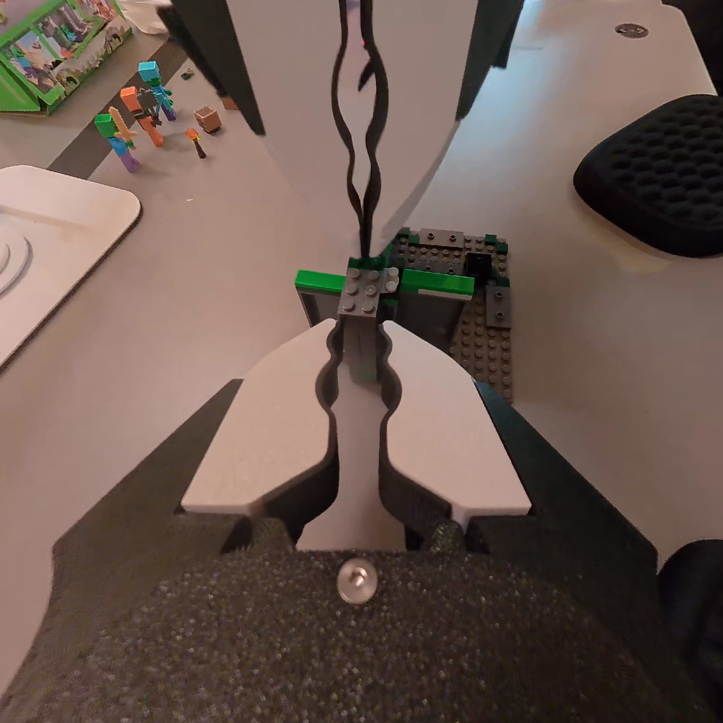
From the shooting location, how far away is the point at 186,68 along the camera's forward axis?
0.379 m

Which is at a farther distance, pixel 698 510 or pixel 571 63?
pixel 571 63

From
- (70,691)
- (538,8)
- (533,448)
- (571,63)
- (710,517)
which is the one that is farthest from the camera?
(538,8)

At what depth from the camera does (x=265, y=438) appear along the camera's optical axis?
0.077 meters

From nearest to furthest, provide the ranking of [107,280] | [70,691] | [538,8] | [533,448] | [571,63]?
[70,691]
[533,448]
[107,280]
[571,63]
[538,8]

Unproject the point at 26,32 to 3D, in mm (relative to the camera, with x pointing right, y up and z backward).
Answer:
(-325, 320, -316)

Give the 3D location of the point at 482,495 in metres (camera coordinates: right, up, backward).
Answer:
(0.024, -0.026, -0.066)

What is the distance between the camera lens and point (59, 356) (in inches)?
8.91

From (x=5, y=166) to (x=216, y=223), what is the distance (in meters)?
0.233

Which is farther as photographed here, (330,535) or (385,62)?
(330,535)

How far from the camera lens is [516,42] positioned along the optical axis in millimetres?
375

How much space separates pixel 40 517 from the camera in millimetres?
186

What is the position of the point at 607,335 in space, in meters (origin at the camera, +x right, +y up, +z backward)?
(0.159, 0.017, -0.216)

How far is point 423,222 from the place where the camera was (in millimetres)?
264

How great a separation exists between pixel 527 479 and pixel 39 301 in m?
0.321

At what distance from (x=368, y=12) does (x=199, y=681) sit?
13.0 centimetres

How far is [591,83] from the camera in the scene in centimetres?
33.5

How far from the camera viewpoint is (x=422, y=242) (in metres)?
0.247

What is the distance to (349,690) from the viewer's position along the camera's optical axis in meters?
0.041

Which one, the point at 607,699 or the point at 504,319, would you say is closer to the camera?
the point at 607,699

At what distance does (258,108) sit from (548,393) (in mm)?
200

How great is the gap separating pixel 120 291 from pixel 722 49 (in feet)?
4.081

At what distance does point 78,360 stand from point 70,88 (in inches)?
13.91
